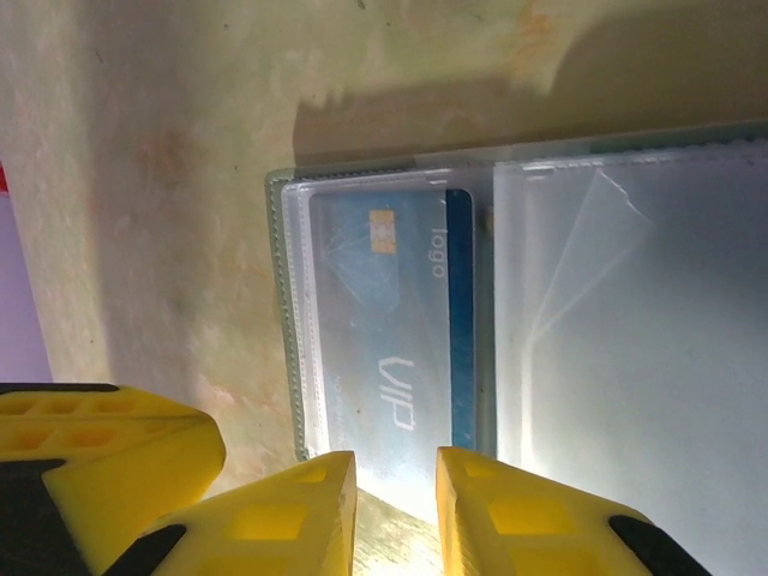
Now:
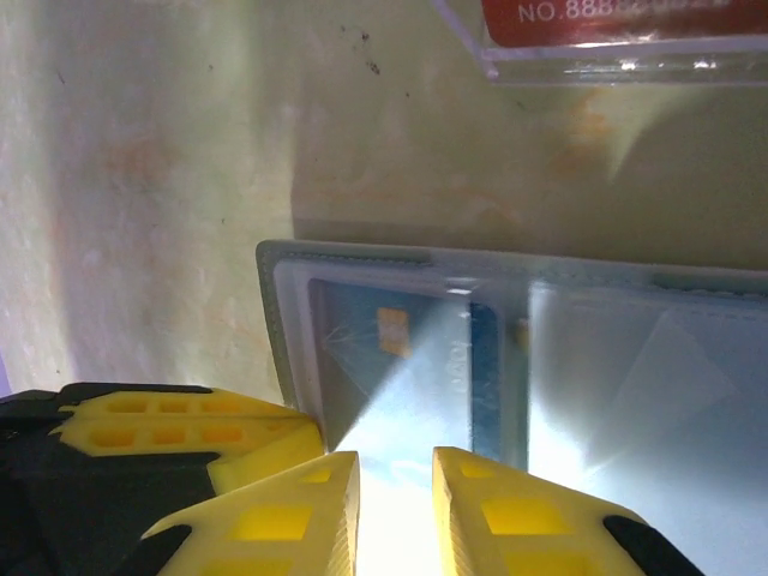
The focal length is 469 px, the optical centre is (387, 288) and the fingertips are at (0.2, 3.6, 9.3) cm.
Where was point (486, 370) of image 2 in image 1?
[460, 252]
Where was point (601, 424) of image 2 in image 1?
[552, 282]
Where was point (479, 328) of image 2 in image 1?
[454, 214]
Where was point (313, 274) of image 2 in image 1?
[314, 190]
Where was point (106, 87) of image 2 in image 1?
[137, 60]
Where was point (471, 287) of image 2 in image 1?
[447, 177]
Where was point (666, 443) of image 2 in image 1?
[605, 292]
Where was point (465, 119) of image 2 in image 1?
[434, 38]
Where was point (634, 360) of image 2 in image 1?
[576, 216]
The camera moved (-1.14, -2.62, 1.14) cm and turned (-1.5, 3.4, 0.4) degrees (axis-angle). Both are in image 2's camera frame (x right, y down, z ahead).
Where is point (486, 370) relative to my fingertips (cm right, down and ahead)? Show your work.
Same point in image 1: (460, 252)
Lens distortion: small
Without the rotation = (460, 252) rotated by (1.5, -3.4, -0.4) degrees = (432, 240)
Parallax in y = 240 - 370 = -130 px
Pixels from centre = 240 - 288 = -48 px
Depth = (focal length * move down - pixels from centre * move ahead) / parallax = (469 * (-2.62) - (-48) * 1.14) / (-130) = (-1228.78 - (-54.72)) / (-130) = -1174.06 / (-130) = 9.0 cm
Right of the camera = (x - centre x) * depth / focal length = (486 - 387) * 9.0 / 469 = 1.9 cm
Down from the camera = (y - centre y) * depth / focal length = (370 - 288) * 9.0 / 469 = 1.6 cm
Offset = (right, down, depth) - fingertips = (1.9, 1.6, 9.0) - (0.2, 3.6, 9.3) = (1.7, -2.0, -0.3) cm
Between the fingers? no
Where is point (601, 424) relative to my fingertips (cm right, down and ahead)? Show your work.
Same point in image 1: (552, 282)
Lens distortion: small
Without the rotation = (552, 282) rotated by (1.5, -3.4, -0.4) degrees = (521, 269)
Parallax in y = 269 - 424 = -155 px
Pixels from centre = 269 - 288 = -19 px
Depth = (focal length * move down - pixels from centre * move ahead) / parallax = (469 * (-2.62) - (-19) * 1.14) / (-155) = (-1228.78 - (-21.66)) / (-155) = -1207.12 / (-155) = 7.8 cm
Right of the camera = (x - centre x) * depth / focal length = (601 - 387) * 7.8 / 469 = 3.6 cm
Down from the camera = (y - centre y) * depth / focal length = (424 - 288) * 7.8 / 469 = 2.3 cm
Offset = (right, down, depth) - fingertips = (3.6, 2.3, 7.8) - (0.2, 3.6, 9.3) = (3.4, -1.3, -1.5) cm
Between the fingers? maybe
